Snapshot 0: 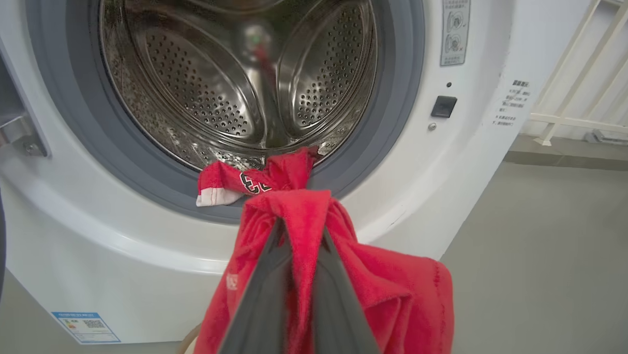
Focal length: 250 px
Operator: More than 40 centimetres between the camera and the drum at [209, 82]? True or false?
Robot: true
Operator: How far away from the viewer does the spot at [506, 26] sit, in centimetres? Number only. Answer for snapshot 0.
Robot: 22.2
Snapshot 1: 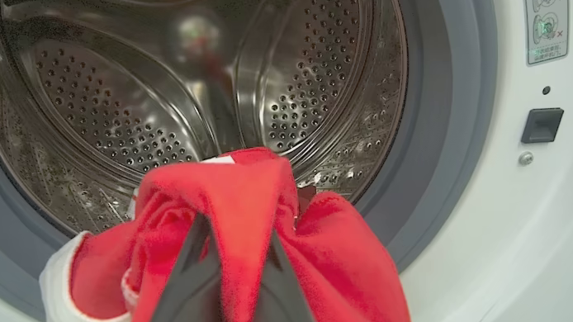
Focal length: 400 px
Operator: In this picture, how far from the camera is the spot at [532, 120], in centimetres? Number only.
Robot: 25.8
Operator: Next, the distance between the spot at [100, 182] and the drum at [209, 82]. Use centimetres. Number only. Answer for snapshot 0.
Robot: 37.7
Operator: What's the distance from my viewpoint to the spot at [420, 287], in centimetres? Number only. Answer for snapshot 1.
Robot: 30.6
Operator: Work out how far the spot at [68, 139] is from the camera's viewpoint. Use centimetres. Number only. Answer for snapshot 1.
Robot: 56.6
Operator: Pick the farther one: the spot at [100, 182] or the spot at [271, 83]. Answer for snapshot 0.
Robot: spot at [271, 83]
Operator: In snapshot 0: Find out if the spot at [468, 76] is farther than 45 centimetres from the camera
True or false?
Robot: false
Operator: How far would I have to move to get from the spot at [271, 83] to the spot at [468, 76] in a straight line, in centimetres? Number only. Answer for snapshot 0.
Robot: 41.7
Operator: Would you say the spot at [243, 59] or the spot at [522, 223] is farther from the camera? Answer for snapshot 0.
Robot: spot at [522, 223]
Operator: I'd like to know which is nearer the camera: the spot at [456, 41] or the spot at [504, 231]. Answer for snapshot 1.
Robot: spot at [456, 41]
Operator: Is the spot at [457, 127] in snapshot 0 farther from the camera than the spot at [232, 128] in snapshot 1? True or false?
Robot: false
